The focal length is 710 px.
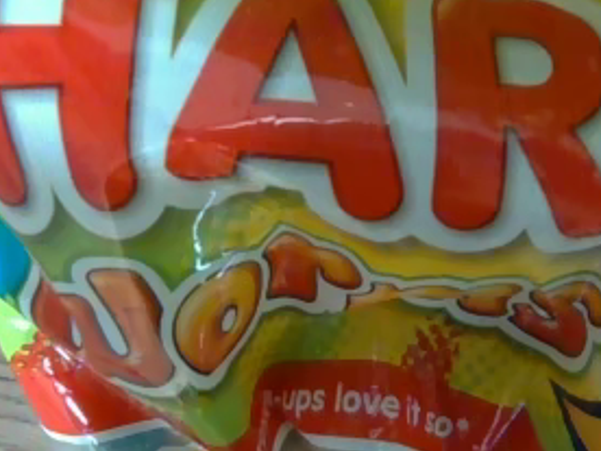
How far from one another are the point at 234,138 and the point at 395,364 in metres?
0.029

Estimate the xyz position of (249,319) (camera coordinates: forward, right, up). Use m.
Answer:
(0.073, -0.005, -0.010)

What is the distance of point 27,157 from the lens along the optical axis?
0.217ft

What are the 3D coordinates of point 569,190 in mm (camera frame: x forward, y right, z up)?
(61, 24, 3)

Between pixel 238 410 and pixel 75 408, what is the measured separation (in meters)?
0.019

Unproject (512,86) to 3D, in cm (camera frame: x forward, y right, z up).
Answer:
(6.0, 1.8, 1.2)

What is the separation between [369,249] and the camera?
0.067 m

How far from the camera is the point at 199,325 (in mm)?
72

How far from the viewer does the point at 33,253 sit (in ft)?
0.232

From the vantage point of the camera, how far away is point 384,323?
73 millimetres

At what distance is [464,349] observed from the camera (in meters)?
0.072

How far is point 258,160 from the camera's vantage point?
64mm

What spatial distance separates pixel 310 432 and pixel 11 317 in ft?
0.111

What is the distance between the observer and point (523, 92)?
6.0 cm

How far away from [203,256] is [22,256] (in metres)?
0.017

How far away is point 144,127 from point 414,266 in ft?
0.089

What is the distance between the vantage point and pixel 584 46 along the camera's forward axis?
0.059 metres
